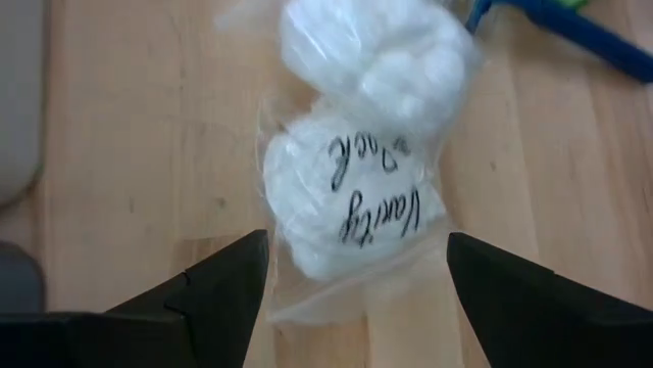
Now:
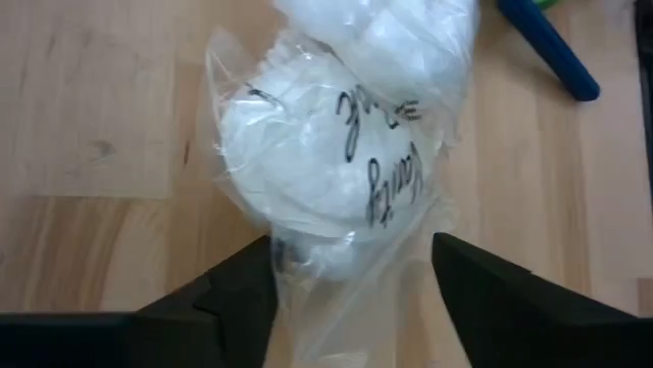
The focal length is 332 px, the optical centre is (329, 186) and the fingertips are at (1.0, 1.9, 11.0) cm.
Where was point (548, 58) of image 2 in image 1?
[597, 50]
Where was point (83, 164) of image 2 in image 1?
[210, 215]
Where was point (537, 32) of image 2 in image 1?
[578, 31]
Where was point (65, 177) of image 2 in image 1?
[200, 225]
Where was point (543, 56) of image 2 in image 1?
[592, 49]
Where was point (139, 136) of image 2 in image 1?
[242, 191]
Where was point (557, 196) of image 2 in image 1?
[627, 189]
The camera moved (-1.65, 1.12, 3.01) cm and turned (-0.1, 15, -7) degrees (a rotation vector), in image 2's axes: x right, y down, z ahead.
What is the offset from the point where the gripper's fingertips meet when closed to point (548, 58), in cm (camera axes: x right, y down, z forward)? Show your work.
Same point in image 1: (597, 50)
Lens distortion: small
With the camera's turn undone = (597, 50) rotated by (0.1, -15, 7) degrees = (488, 94)
Disparity in x = 488 - 548 = -60 px
Pixels from centre = 488 - 329 = 159 px
Depth = (focal length * move right - pixels from centre * move ahead) / disparity = (332 * (-1.65) - 159 * 3.01) / (-60) = (-547.8 - 478.59) / (-60) = -1026.39 / (-60) = 17.1 cm
Right of the camera ~ 11.4 cm
Down from the camera ~ -6.7 cm
From the fingertips = (right, down, depth) - fingertips = (11.4, -6.7, 17.1) - (1.0, 1.9, 11.0) = (10.4, -8.6, 6.1) cm
Between the fingers? no
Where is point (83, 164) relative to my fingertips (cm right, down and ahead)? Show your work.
Same point in image 1: (210, 215)
Lens distortion: small
With the camera's turn undone = (210, 215) rotated by (0.1, -15, 7) degrees = (96, 196)
Disparity in y = 196 - 164 = 32 px
Pixels from centre = 196 - 186 = 10 px
Depth = (focal length * move down - pixels from centre * move ahead) / disparity = (332 * 1.12 - 10 * 3.01) / 32 = (371.84 - 30.1) / 32 = 341.74 / 32 = 10.7 cm
Right of the camera ~ -8.1 cm
Down from the camera ~ -0.7 cm
From the fingertips = (right, down, depth) - fingertips = (-8.1, -0.7, 10.7) - (1.0, 1.9, 11.0) = (-9.1, -2.6, -0.3) cm
Between the fingers? no
